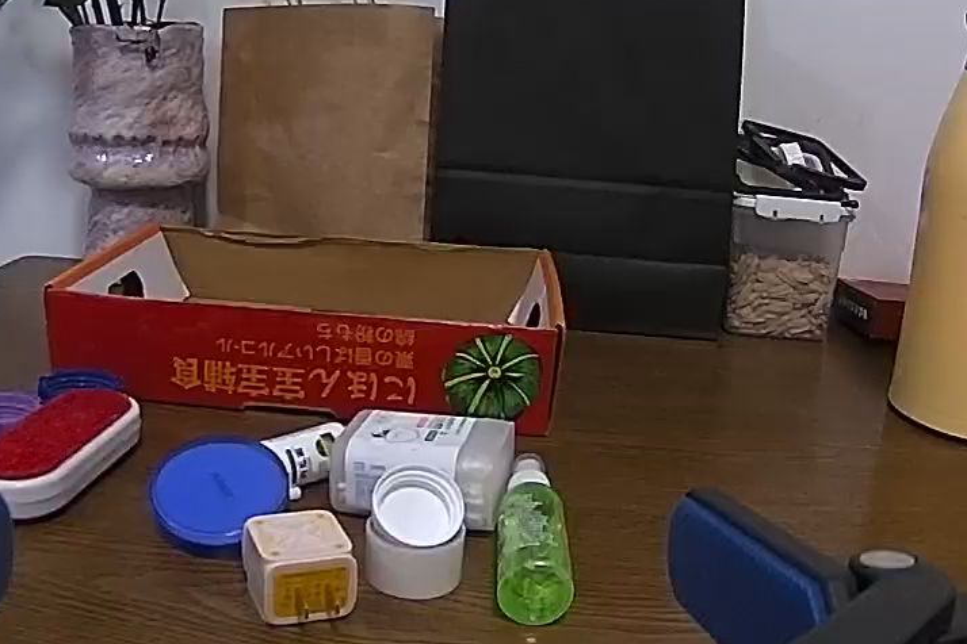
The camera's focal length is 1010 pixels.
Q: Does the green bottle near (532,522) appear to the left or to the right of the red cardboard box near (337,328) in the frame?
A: Right.
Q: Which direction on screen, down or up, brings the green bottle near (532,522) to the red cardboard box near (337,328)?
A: Up.
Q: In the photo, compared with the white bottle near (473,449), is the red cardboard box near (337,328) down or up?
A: Up.
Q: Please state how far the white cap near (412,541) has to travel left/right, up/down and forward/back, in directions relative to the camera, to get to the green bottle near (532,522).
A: 54 mm to the right; 4 mm up; 11 mm forward.
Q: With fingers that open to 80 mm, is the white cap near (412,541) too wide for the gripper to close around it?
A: No.
